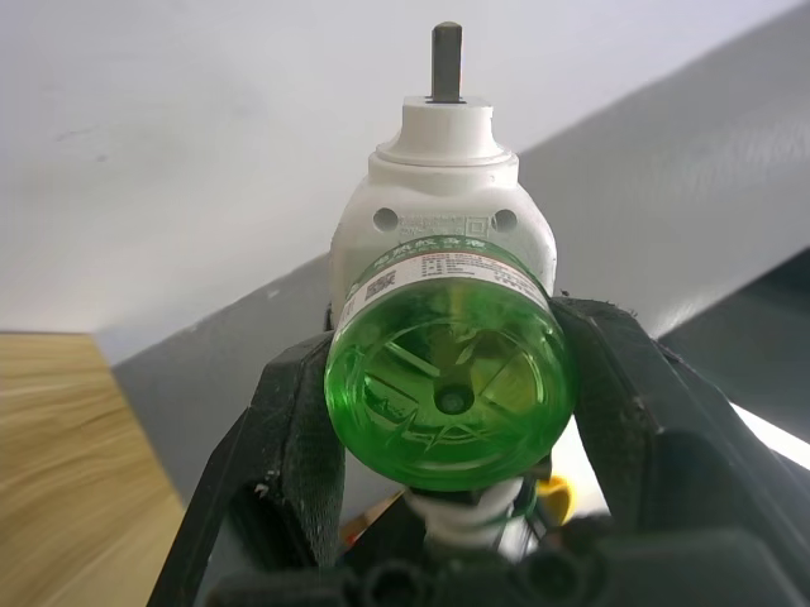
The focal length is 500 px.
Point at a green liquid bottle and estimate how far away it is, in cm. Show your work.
Position in the image: (451, 391)
Edge pixels: (403, 244), (483, 485)
Size in the image = √((483 − 403)² + (485 − 244)²) = 254 px
Physical size ≈ 4.6 cm
Depth = focal length × physical size ÷ size in the image = 500 × 4.6 ÷ 254 = 9.1 cm
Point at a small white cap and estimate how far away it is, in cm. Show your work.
Position in the image: (439, 133)
Edge pixels: (444, 104), (444, 166)
Size in the image = 166 − 104 = 62 px
Physical size ≈ 1.2 cm
Depth = focal length × physical size ÷ size in the image = 500 × 1.2 ÷ 62 = 9.7 cm
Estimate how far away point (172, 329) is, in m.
0.60
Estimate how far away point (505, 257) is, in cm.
9.0
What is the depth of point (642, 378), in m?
0.07
